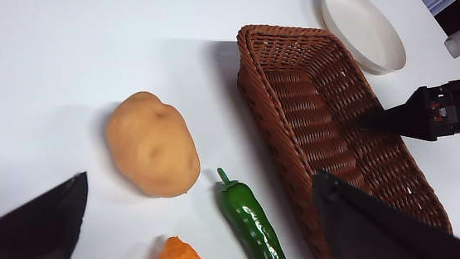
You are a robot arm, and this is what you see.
Check whether the potato seen at [152, 144] lies right of the TCP.
(A) Yes
(B) No
B

Question for the scene: gripper goes 7 centimetres ahead in its facing direction — is the potato seen at [152, 144] still beyond it?
(A) Yes
(B) No
A

